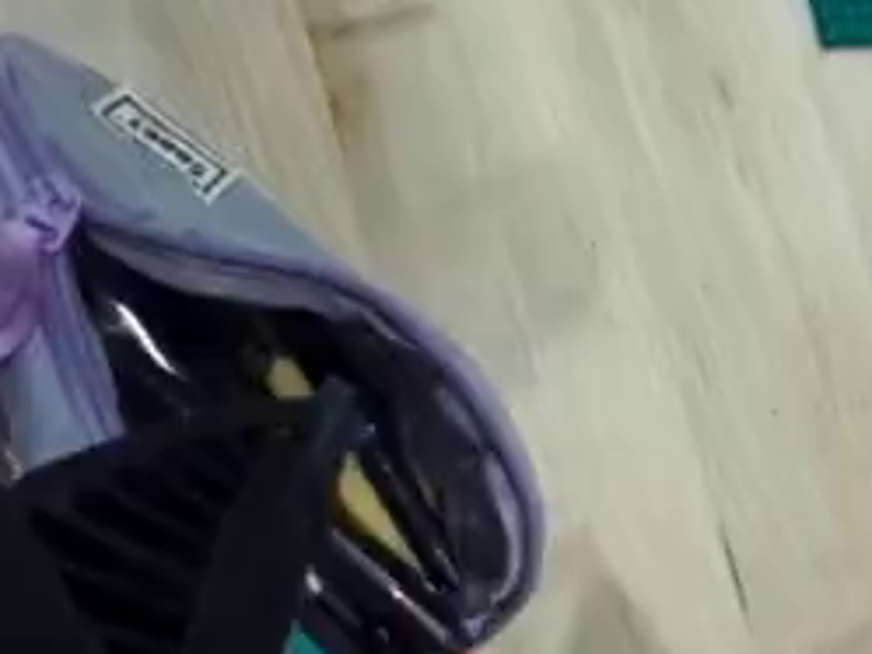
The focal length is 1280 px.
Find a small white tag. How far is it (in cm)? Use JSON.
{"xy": [117, 110], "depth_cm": 34.2}
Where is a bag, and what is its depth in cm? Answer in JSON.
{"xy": [127, 295], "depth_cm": 33.8}
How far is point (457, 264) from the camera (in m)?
0.42
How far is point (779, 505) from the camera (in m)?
0.45
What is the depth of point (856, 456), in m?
0.46
